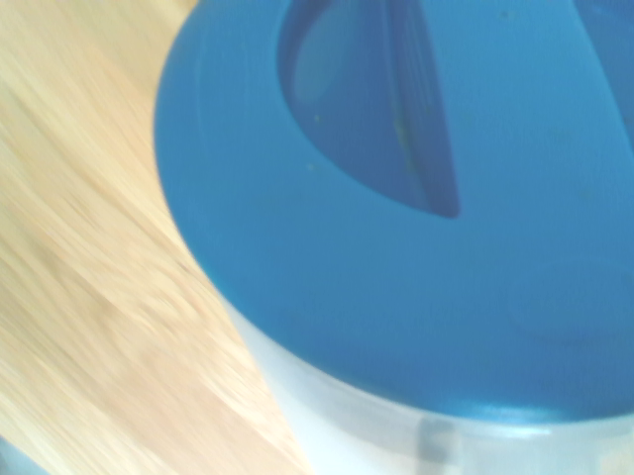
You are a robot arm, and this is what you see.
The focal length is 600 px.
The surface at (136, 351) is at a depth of 354 millimeters.
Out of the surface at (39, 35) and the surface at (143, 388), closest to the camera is the surface at (39, 35).
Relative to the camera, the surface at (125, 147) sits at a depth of 326 millimeters.
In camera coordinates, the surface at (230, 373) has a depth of 364 millimeters.
